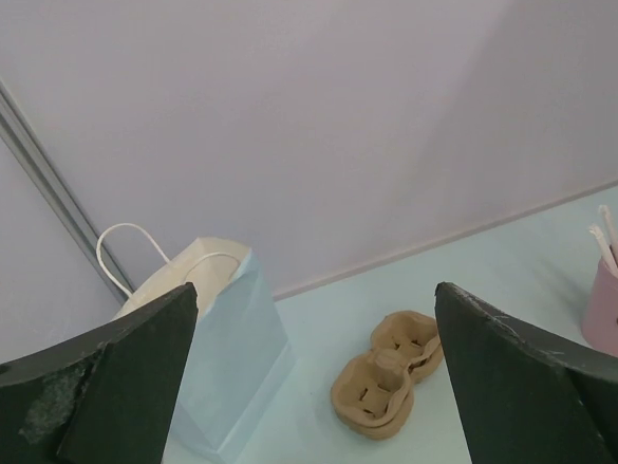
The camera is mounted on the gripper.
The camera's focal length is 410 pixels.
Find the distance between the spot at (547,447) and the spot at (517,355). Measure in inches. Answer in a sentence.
The distance from the spot at (547,447) to the spot at (517,355) is 0.7 in.

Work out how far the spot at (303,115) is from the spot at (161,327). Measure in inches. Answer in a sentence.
Taking depth into account, the spot at (303,115) and the spot at (161,327) are 24.9 in apart.

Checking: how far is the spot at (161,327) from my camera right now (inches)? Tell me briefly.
The depth at the spot at (161,327) is 4.6 in.

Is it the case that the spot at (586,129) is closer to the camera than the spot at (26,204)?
No.

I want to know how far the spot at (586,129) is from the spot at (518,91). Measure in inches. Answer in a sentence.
Taking depth into account, the spot at (586,129) and the spot at (518,91) are 8.4 in apart.

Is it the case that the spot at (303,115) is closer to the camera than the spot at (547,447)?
No.

